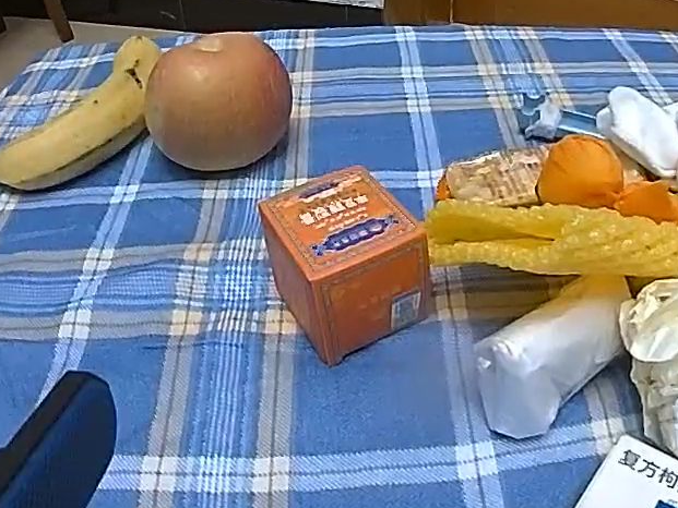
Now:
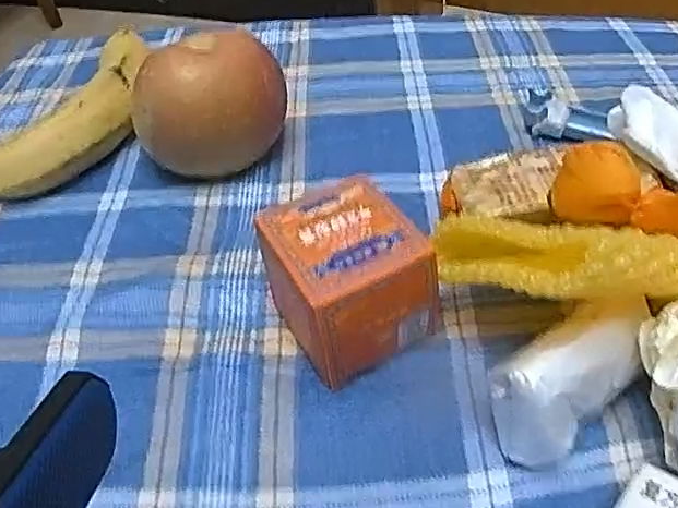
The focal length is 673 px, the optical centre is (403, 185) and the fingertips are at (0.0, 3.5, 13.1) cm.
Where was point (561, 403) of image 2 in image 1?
[544, 377]
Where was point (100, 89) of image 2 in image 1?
[115, 89]
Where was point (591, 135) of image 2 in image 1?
[579, 134]
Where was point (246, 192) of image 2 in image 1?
[251, 186]
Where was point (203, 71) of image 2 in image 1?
[213, 71]
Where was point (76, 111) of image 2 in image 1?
[92, 110]
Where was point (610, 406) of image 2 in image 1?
[593, 382]
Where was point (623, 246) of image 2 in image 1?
[599, 223]
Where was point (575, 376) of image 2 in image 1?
[558, 350]
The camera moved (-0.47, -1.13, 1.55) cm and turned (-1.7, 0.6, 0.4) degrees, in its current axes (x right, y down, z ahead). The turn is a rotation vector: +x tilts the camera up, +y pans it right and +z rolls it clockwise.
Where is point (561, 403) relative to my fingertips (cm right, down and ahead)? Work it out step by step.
In image 1: (544, 377)
Lens distortion: too large to triangulate
Depth ≈ 18.4 cm
Right of the camera ≈ 4.6 cm
Down from the camera ≈ 6.3 cm
Offset = (right, down, depth) − fingertips = (4.6, 6.3, 18.4) − (0.0, 3.5, 13.1) = (4.6, 2.8, 5.3) cm
Would closing now pinch that exact spot? no
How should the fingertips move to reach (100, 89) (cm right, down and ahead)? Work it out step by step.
In image 1: (115, 89)
Lens distortion: significant, but it mostly cancels in the depth
Without the rotation = (115, 89) rotated by (1.7, -0.6, -0.4) degrees = (105, 70)
Parallax in y = 70 − 89 = -19 px
Pixels from centre = 70 − 185 = -115 px
Depth = (focal length × move down − pixels from centre × move ahead) ÷ parallax = (673 × (-1.13) − (-115) × 1.55) ÷ (-19) = (-760.49 − (-178.25)) ÷ (-19) = -582.24 ÷ (-19) = 30.6 cm
Right of the camera ≈ -14.9 cm
Down from the camera ≈ -4.7 cm
Offset = (right, down, depth) − fingertips = (-14.9, -4.7, 30.6) − (0.0, 3.5, 13.1) = (-14.9, -8.2, 17.5) cm
Would closing now pinch that exact spot? no
